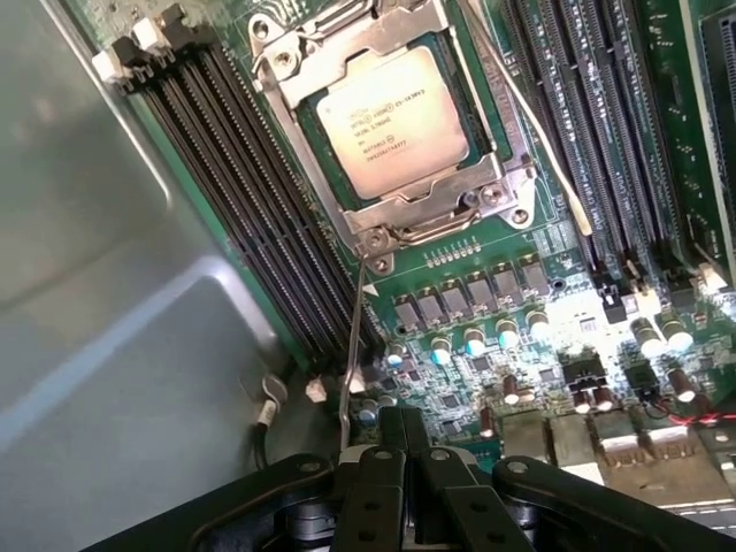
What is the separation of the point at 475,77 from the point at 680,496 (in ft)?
0.562

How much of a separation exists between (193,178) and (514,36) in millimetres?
127

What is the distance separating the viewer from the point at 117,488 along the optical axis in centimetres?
12.6

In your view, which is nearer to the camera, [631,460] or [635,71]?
[635,71]

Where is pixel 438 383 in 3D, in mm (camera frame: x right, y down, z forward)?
(33, 47, 210)

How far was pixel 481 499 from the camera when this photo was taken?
0.084 m

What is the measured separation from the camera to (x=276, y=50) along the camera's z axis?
0.491 ft

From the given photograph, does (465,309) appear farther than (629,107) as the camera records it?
Yes

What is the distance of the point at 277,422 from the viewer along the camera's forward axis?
202mm

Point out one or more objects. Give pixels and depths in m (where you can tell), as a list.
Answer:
- motherboard socket (384, 131): 0.153 m
- steel load plate (429, 196): 0.160 m
- thin wire retention lever (351, 346)

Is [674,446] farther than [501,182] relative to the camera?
Yes

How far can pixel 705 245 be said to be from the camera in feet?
0.459

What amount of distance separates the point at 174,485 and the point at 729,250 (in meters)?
0.180

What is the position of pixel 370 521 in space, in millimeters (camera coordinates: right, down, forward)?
(1, 42, 78)

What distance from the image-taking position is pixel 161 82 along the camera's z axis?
164mm

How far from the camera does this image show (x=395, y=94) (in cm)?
14.6

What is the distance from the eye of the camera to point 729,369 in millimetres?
176

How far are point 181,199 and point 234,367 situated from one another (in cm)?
7.4
